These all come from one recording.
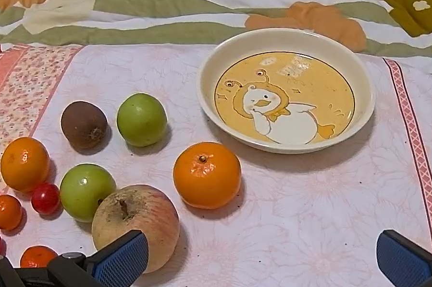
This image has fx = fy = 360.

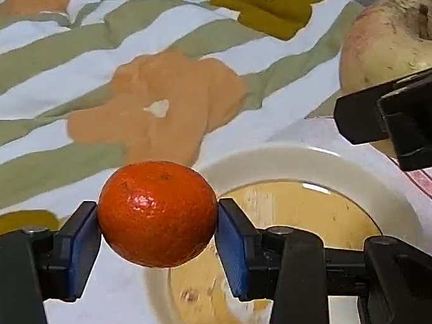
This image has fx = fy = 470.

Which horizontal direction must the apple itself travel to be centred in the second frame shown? left
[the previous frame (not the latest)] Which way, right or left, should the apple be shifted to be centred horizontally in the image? right
